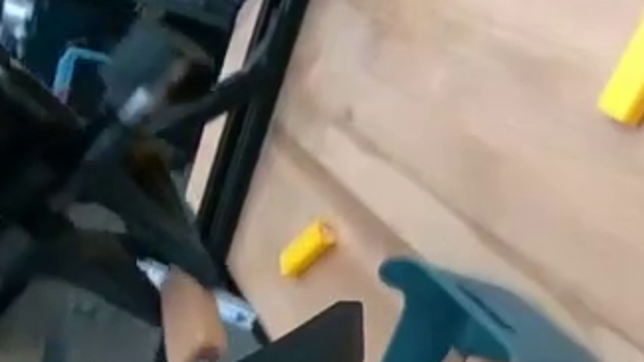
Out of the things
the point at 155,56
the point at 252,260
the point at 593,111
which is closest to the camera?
the point at 155,56

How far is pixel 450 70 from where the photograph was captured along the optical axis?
1.519 feet

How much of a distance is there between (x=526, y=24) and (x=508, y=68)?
30mm

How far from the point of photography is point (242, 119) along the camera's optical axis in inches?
29.23

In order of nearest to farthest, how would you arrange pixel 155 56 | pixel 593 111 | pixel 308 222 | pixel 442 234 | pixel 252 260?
pixel 155 56 < pixel 593 111 < pixel 442 234 < pixel 308 222 < pixel 252 260

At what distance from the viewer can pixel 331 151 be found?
59.5 cm

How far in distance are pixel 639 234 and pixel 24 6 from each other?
8.390ft

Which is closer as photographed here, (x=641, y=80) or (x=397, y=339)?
(x=641, y=80)

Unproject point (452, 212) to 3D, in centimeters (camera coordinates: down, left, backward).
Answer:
(2.2, -9.1, -43.6)

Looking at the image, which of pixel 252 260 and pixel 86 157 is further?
pixel 252 260

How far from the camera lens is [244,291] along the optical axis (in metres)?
0.71

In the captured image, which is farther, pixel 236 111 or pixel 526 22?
pixel 236 111

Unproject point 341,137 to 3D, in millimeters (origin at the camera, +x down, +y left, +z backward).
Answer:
(-39, -20, -585)

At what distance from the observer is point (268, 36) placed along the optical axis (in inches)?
27.46

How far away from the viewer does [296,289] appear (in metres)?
0.61

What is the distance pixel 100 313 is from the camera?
4230mm

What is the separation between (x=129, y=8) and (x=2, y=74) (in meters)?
2.62

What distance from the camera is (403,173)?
1.623 ft

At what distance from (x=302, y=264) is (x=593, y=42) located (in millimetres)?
332

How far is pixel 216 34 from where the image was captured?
115.33 inches

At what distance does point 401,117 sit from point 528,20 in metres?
0.14

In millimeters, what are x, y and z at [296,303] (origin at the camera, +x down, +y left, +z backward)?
(116, 23, -611)

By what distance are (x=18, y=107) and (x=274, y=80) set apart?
42.9 cm
